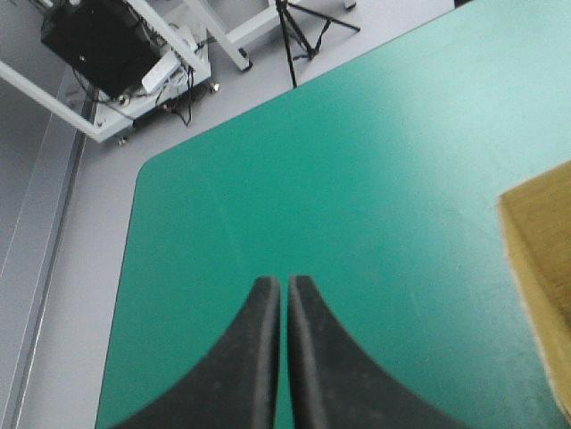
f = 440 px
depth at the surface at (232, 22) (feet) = 7
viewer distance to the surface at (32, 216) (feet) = 7
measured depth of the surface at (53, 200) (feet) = 7
